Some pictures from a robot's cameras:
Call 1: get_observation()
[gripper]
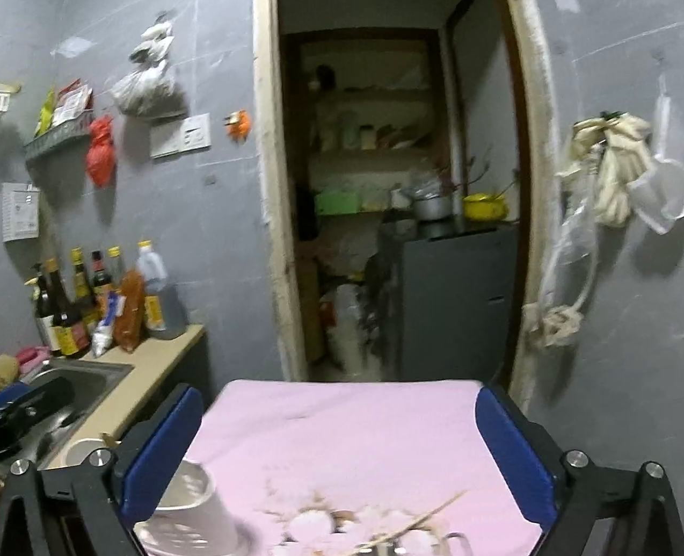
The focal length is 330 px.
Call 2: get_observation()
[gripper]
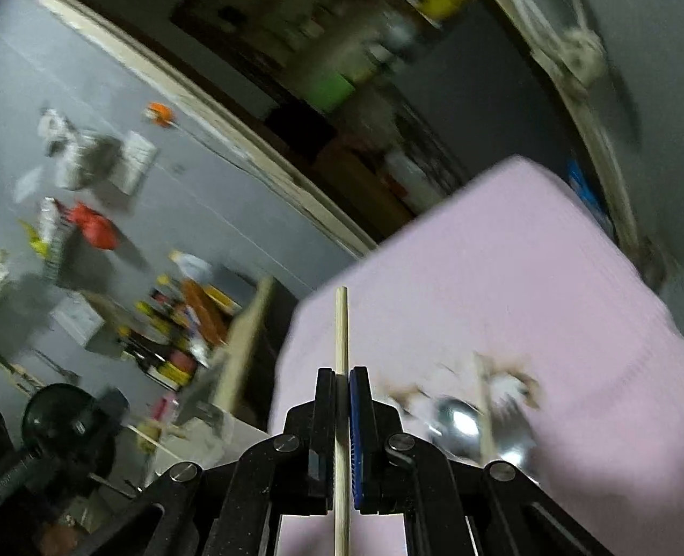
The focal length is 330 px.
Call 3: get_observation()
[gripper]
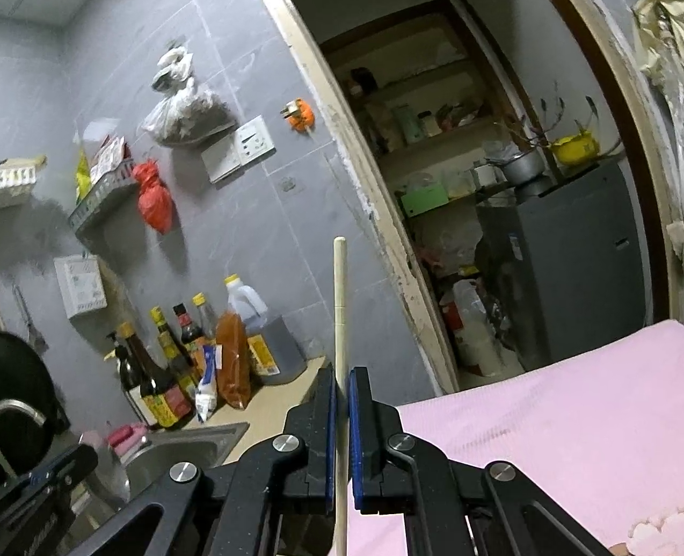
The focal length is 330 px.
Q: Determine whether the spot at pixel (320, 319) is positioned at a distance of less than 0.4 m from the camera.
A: nope
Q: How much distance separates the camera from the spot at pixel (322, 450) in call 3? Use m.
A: 0.082
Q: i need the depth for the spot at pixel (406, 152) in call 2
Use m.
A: 1.610
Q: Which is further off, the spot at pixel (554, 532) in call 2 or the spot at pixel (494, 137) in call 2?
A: spot at pixel (494, 137) in call 2
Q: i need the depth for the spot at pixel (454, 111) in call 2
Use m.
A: 0.928
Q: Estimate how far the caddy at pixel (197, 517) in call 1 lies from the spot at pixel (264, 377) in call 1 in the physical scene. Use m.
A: 0.690
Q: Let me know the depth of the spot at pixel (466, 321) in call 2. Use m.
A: 0.291
